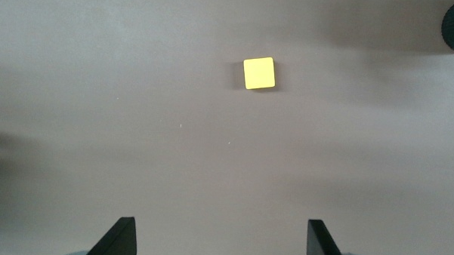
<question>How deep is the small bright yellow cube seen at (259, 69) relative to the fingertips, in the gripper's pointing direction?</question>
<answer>approx. 34.1 cm</answer>
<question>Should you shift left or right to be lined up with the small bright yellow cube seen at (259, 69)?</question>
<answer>right</answer>
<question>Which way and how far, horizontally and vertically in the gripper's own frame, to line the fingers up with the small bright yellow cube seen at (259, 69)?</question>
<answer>right by 4.1 cm and up by 10.6 cm</answer>
